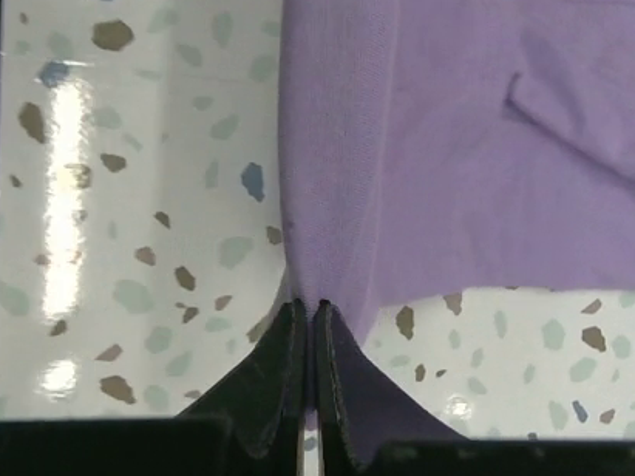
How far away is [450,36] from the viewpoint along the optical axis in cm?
30.8

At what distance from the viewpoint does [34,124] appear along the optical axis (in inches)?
11.38

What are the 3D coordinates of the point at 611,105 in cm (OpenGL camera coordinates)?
(15.9, 7.2, -32.9)

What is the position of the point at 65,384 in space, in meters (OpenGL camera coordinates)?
(-0.129, -0.075, -0.308)

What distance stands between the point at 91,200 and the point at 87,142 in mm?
28

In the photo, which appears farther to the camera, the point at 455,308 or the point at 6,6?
the point at 455,308

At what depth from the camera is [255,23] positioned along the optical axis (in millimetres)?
302

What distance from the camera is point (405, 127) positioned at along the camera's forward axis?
1.012 feet

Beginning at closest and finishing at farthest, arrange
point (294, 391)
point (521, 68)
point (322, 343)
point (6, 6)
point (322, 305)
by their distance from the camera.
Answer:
point (294, 391) < point (322, 343) < point (322, 305) < point (6, 6) < point (521, 68)

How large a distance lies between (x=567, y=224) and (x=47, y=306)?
0.281m

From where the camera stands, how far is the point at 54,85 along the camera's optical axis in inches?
11.35

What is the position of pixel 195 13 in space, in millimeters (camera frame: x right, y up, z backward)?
(-59, 109, -296)

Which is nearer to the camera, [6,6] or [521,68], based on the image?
[6,6]

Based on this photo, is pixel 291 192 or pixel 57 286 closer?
pixel 291 192

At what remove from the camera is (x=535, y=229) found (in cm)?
33.7

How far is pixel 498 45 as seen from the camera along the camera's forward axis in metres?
0.314

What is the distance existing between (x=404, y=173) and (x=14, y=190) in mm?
192

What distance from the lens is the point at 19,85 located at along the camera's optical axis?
28.5cm

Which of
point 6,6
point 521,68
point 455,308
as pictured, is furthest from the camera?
point 455,308

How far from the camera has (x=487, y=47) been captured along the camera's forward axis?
0.313m

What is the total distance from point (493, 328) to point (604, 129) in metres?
0.125

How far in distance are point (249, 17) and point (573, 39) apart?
0.564 feet
